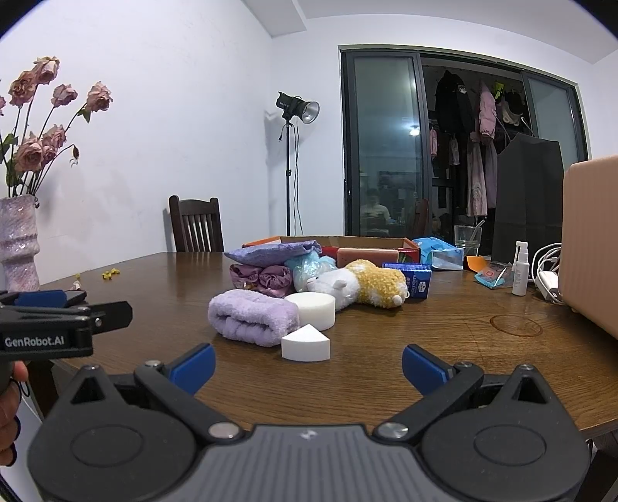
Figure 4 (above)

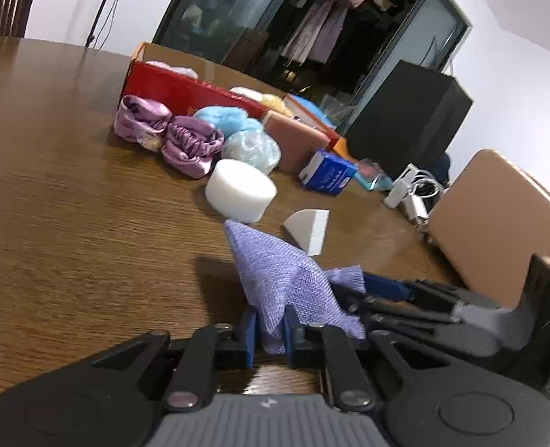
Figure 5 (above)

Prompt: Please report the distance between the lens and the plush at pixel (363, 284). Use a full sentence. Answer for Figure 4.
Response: The camera is separated from the plush at pixel (363, 284) by 37.7cm.

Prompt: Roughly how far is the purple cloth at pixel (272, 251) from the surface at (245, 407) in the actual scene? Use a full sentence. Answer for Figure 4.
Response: The 3D distance between the purple cloth at pixel (272, 251) and the surface at (245, 407) comes to 27.0cm.

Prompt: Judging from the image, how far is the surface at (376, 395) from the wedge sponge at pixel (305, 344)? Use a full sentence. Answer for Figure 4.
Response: From the surface at (376, 395) to the wedge sponge at pixel (305, 344) it is 7.8cm.

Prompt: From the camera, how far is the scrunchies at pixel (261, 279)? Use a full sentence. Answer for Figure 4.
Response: As far as I can tell, the scrunchies at pixel (261, 279) are 44.4cm from the camera.

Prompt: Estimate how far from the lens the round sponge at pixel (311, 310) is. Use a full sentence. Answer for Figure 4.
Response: The image puts the round sponge at pixel (311, 310) at a depth of 30.2cm.

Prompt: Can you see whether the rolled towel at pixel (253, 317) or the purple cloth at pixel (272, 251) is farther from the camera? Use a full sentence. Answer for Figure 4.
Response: Comparing how far the rolled towel at pixel (253, 317) and the purple cloth at pixel (272, 251) are from the camera, the farther is the purple cloth.

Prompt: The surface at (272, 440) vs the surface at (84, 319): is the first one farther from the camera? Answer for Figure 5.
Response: No.

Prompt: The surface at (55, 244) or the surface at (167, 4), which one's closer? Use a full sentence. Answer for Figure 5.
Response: In the comparison between the surface at (167, 4) and the surface at (55, 244), the closer to the camera is the surface at (55, 244).

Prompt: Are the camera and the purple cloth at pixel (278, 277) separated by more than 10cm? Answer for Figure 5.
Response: Yes.

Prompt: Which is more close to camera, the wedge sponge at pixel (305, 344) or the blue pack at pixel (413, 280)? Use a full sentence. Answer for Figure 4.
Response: Looking at the wedge sponge at pixel (305, 344) and the blue pack at pixel (413, 280), the camera sits closer to the wedge sponge.

